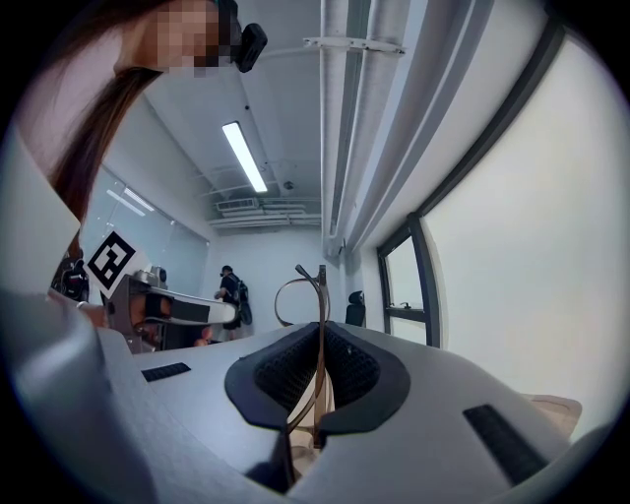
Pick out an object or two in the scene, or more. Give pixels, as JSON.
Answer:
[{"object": "thin brown-framed glasses", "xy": [322, 313]}]

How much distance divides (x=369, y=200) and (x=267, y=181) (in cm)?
213.8

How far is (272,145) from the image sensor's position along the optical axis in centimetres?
193.2

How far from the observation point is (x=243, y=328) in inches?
103.16

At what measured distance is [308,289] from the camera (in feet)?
9.48

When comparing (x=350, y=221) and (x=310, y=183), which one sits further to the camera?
(x=310, y=183)

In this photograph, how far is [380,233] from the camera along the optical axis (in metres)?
1.60

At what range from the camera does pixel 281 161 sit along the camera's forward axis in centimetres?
225.9

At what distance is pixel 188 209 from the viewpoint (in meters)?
2.33

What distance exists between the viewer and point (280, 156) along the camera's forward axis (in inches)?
84.38

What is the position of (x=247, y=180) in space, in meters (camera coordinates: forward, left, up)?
(2.611, 1.495, 1.400)

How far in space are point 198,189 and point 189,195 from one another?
25.0 cm

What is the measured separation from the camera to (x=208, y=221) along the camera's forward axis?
9.552 feet

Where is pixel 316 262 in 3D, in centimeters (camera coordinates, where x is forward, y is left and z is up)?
(307.8, 12.8, -24.0)

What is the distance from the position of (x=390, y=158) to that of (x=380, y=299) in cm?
162.4

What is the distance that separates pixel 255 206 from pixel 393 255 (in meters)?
2.60

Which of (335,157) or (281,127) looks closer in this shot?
(335,157)

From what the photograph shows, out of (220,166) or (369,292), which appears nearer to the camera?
(369,292)
